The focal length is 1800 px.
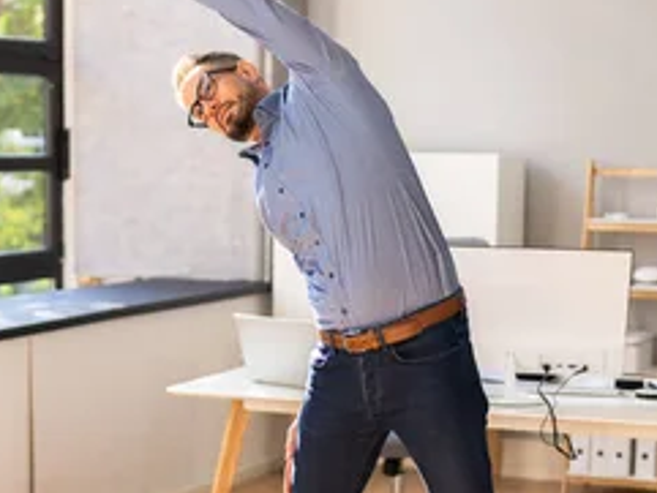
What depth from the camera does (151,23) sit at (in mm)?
7654

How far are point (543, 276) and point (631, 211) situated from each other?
2.89 metres

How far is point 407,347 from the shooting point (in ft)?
12.6

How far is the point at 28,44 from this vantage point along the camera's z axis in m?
7.43

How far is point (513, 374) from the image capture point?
498 cm

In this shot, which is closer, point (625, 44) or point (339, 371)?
point (339, 371)

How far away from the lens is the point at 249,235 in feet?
25.3

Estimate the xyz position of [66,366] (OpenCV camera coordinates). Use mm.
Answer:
(-907, 415, 6204)

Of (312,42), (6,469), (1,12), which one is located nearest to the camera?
(312,42)

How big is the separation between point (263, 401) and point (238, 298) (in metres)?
2.53

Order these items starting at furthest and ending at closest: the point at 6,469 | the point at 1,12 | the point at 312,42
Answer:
the point at 1,12, the point at 6,469, the point at 312,42

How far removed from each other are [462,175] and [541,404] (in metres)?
2.71

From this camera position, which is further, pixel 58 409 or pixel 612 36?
pixel 612 36

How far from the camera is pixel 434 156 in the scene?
752 centimetres

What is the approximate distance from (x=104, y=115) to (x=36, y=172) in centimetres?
40

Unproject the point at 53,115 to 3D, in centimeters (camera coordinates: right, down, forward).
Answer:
(-117, -56, 767)

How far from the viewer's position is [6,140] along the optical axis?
7.33 m

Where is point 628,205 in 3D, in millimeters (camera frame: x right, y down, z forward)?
(1256, -169, 7638)

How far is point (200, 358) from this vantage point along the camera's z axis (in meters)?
7.15

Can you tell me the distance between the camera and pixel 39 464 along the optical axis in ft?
19.9

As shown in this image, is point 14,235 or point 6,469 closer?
point 6,469

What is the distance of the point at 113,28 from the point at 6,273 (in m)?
1.17

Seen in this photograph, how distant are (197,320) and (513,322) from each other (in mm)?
2487
